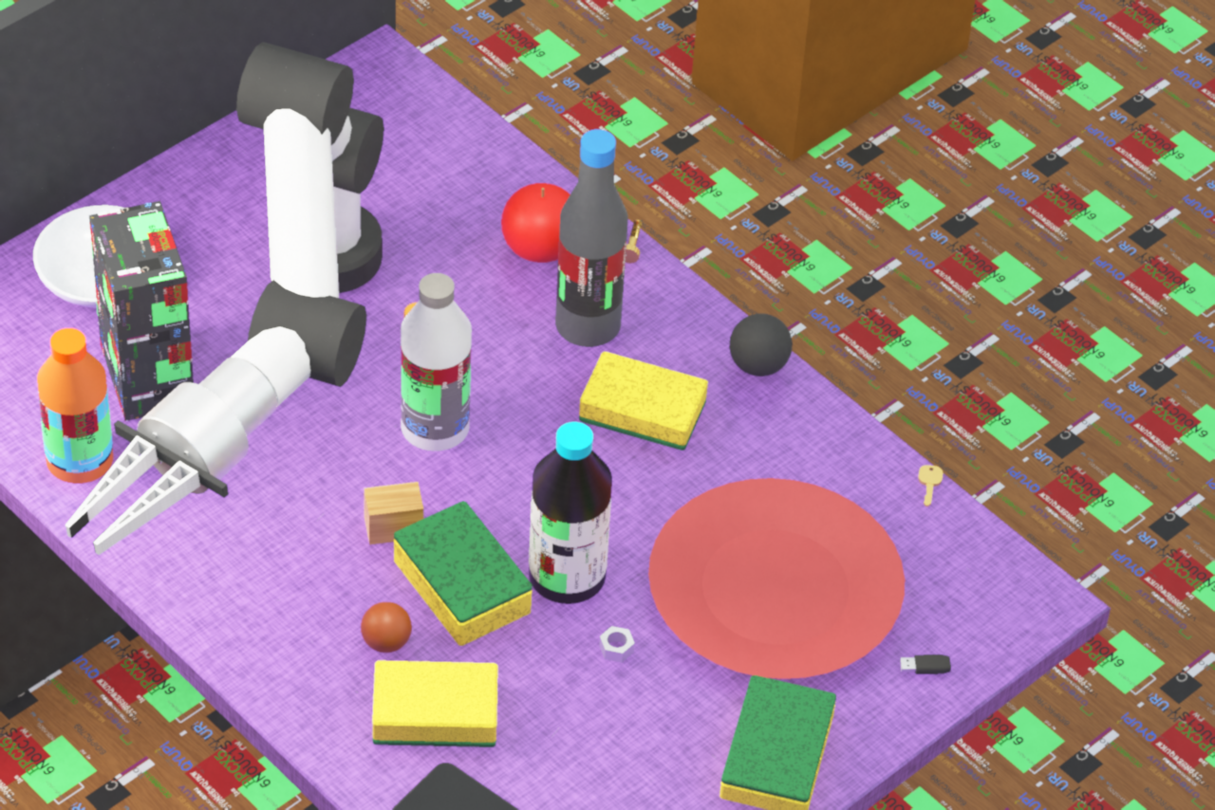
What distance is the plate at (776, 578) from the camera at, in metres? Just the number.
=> 3.18
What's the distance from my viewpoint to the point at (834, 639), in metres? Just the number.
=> 3.14
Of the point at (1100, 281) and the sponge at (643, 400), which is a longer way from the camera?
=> point at (1100, 281)
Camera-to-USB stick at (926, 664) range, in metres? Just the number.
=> 3.12
